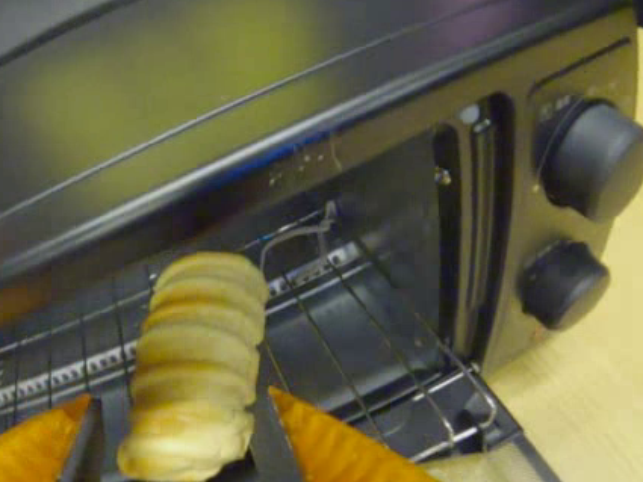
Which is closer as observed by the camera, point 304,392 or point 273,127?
point 273,127

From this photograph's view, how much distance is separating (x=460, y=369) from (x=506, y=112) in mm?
135

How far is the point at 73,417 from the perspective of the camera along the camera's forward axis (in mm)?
119

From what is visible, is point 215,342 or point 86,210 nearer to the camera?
point 86,210

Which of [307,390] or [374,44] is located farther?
[307,390]

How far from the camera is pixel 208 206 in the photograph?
8.1cm

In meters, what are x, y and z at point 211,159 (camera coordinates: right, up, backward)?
(-0.018, 0.016, -0.080)

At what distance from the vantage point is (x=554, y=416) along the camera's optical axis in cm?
19.8

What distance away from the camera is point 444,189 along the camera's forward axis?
12.8 cm

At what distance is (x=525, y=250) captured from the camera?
14.4 cm

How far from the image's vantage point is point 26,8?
1.158 feet

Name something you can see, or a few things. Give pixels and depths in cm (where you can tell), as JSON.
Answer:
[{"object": "pale ridged bread roll", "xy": [195, 378], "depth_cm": 14.5}, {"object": "black toaster oven", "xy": [173, 114]}, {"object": "wire rack", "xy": [369, 325]}]

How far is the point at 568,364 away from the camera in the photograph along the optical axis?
0.217 meters

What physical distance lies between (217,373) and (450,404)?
0.112 m

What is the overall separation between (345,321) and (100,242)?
0.168 metres

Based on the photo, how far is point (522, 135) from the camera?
0.108 metres

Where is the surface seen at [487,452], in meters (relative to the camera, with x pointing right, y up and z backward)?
(0.080, -0.105, -0.187)

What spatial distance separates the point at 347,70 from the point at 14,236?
7.5 centimetres
